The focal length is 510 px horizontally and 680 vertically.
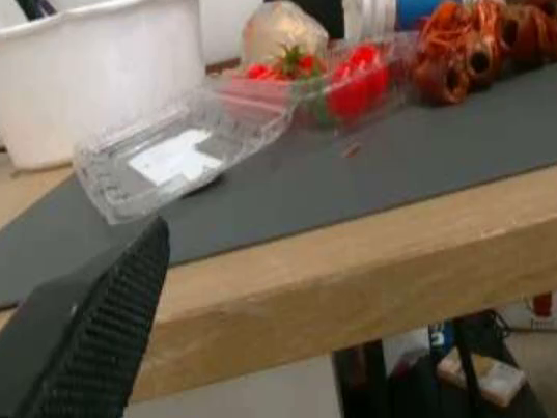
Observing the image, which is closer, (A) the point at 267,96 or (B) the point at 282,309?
(B) the point at 282,309

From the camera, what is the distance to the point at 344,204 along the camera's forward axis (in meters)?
0.22

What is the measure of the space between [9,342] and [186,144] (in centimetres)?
29.5

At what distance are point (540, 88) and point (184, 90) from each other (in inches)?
12.89

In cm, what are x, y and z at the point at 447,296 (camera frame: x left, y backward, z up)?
(-5.9, -17.2, -2.3)

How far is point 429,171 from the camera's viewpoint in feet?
0.74

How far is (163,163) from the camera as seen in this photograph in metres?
0.36

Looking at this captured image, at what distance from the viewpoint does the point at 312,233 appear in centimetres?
20.5

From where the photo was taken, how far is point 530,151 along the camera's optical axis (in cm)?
21.2

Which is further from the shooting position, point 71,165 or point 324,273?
point 71,165

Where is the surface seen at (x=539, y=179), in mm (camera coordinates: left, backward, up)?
(-103, -188, 8)

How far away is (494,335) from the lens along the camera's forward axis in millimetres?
1317

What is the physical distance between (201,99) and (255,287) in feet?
0.88

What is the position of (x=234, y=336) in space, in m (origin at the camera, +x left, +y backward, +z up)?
(0.014, -0.179, -0.033)

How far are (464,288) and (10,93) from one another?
1.379 feet

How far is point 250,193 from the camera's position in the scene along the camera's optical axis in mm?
266

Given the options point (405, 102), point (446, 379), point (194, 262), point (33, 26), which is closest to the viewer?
point (194, 262)

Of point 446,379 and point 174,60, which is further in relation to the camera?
point 446,379

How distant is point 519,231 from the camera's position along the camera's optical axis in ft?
0.54

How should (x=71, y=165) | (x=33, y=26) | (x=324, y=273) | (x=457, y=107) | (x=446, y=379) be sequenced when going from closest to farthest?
(x=324, y=273), (x=457, y=107), (x=33, y=26), (x=71, y=165), (x=446, y=379)

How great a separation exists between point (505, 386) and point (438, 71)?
992 millimetres

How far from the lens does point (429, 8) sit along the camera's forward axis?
49.9 centimetres

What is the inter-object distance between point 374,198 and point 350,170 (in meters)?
0.04
